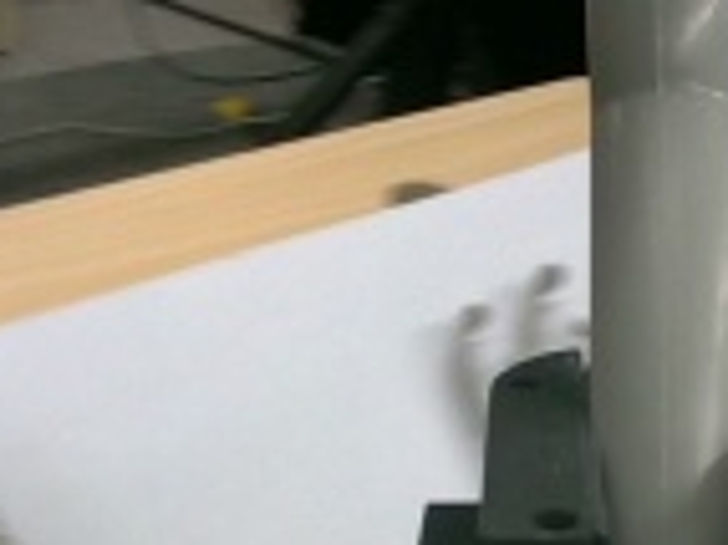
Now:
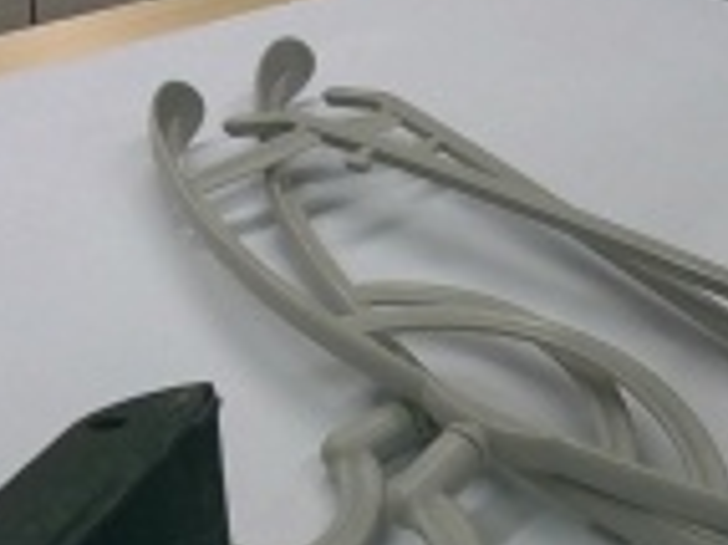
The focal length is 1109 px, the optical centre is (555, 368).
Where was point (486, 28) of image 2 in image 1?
hidden
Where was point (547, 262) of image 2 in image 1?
out of view
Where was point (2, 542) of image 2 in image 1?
on the gripper
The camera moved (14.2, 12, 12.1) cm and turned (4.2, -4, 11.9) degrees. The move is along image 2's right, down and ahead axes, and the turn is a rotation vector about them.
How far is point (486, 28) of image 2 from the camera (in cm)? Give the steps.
Match in image 1: hidden, so can't triangulate
Estimated depth ≈ 55.3 cm
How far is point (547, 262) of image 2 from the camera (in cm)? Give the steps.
Match in image 1: out of view, so can't triangulate
Estimated depth ≈ 38.2 cm
